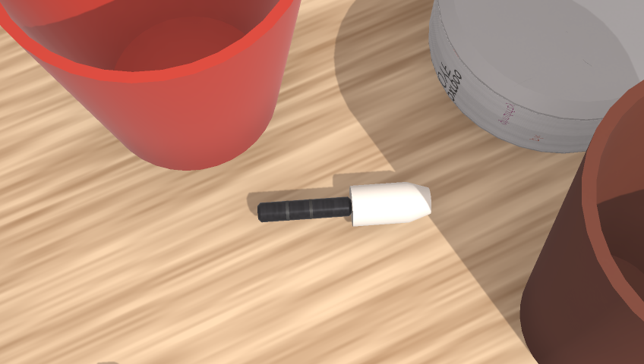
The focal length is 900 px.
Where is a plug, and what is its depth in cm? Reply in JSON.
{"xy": [358, 205], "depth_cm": 28.1}
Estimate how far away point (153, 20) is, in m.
0.31
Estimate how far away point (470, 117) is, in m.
0.30
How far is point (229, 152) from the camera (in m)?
0.29
